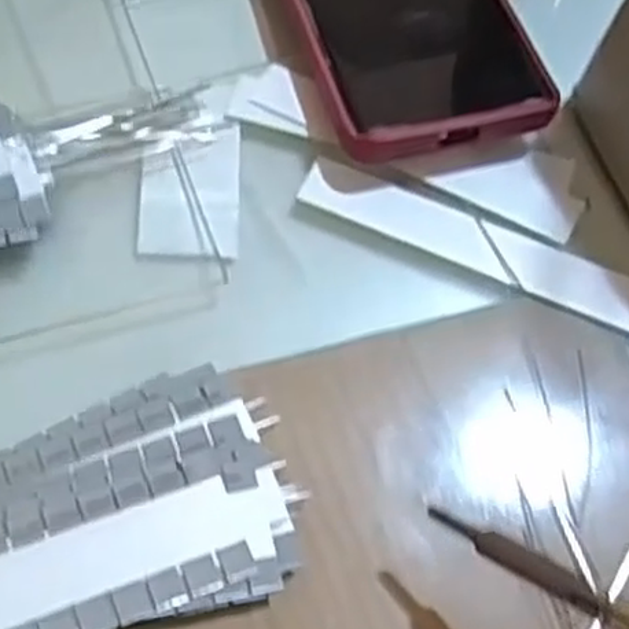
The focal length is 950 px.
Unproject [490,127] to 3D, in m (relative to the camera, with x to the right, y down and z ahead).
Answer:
(0.061, -0.065, 0.342)

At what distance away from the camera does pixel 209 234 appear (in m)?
0.332

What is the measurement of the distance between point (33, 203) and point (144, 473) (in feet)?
0.332

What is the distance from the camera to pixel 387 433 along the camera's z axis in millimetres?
301

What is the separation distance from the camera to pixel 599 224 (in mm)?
355

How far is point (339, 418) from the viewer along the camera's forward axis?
30.2 centimetres

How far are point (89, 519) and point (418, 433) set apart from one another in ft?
0.346

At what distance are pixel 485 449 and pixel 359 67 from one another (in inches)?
6.06

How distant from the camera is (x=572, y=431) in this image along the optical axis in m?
0.304

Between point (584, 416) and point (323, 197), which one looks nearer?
point (584, 416)

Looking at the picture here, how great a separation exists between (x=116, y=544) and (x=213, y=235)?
118mm

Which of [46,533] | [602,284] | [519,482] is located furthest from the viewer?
[602,284]

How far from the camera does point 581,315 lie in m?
0.326

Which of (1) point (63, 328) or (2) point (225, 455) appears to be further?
(1) point (63, 328)

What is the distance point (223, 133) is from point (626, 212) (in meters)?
0.148

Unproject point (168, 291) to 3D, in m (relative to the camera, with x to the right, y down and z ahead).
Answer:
(-0.051, -0.008, 0.326)

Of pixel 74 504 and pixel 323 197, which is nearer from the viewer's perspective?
pixel 74 504

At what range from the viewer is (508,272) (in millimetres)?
330

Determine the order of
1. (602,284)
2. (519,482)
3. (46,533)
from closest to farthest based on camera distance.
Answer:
(46,533), (519,482), (602,284)

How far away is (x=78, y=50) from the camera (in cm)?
37.5

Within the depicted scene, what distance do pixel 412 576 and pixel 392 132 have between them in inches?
5.94

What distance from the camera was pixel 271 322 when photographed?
12.62 inches

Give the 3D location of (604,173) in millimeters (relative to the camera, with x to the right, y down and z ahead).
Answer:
(105, -51, 360)
